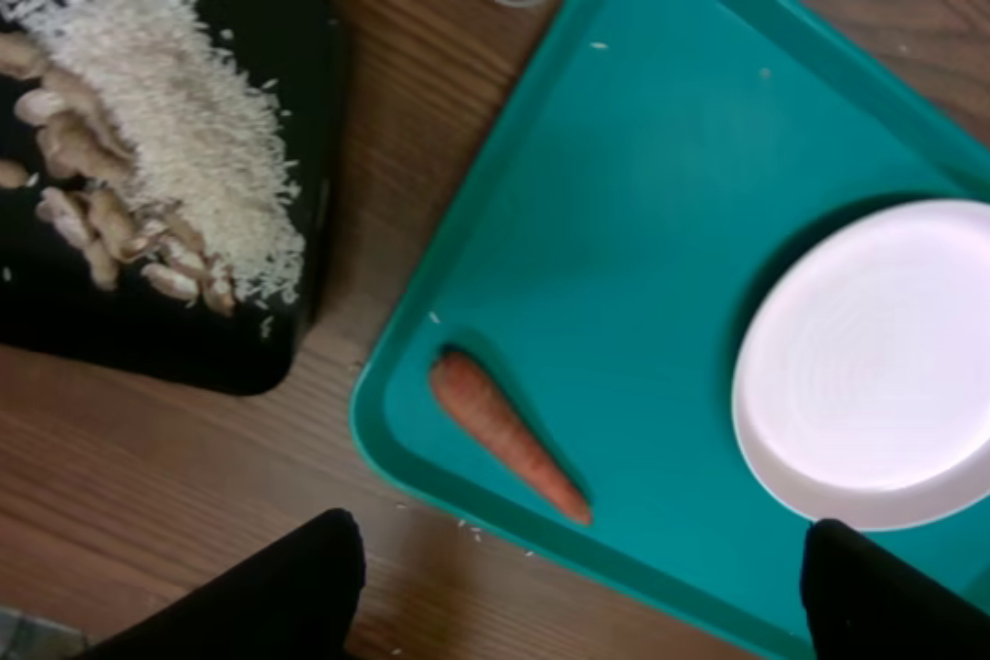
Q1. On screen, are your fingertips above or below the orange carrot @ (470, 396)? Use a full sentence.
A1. The fingertips appear below the orange carrot @ (470, 396) in the picture.

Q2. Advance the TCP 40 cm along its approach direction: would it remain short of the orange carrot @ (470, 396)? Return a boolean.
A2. false

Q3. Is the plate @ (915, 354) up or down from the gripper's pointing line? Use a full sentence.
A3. In the gripper's own frame, the vertical direction toward the plate @ (915, 354) is down.

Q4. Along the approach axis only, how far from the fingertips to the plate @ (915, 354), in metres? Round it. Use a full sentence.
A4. The gripper's remaining advance to be level with the plate @ (915, 354) is 0.21 m.

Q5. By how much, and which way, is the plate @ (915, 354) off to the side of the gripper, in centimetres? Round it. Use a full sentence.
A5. The off-center distance of the plate @ (915, 354) from the gripper centerline is 18 cm to the right.

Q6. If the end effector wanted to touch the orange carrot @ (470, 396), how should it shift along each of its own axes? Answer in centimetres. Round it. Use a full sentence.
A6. Measured from the fingertips in gripper coordinates, the orange carrot @ (470, 396) lies 6 cm to the left, 8 cm down and 18 cm forward.

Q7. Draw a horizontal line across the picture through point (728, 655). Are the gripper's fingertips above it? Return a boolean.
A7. True.

